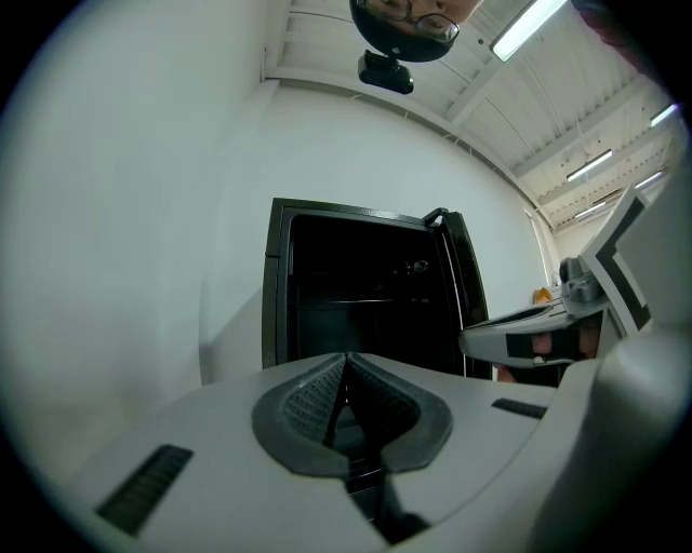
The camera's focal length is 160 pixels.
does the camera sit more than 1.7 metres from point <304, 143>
No
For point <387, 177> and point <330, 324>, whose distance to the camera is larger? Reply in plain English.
Point <387, 177> is further away.
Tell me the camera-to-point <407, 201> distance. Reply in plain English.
Estimated at 0.878 metres.
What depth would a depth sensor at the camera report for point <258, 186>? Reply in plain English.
It's about 0.655 metres away.
